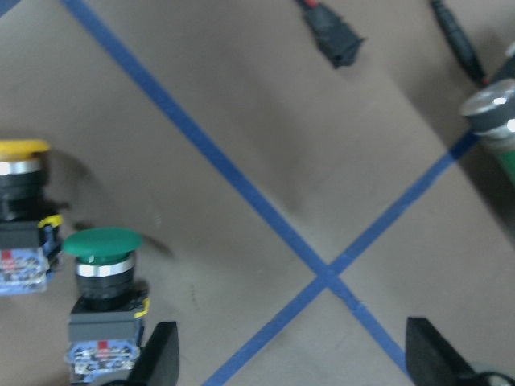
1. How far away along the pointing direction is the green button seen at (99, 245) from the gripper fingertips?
3.0 cm
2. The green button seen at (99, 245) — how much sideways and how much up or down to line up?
9.3 cm to the left, 2.8 cm up
